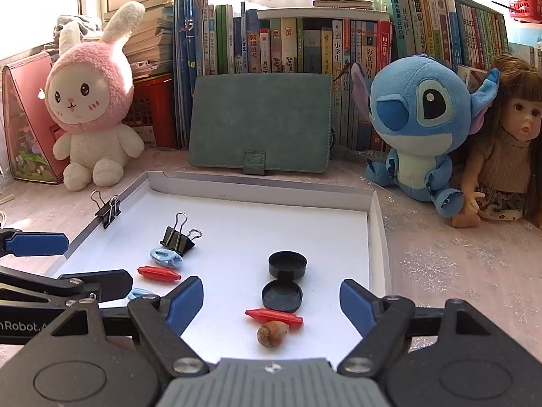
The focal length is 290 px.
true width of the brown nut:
2.0 cm
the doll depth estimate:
28.9 cm
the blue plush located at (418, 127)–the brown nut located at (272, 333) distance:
26.4 cm
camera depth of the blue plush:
29.2 cm
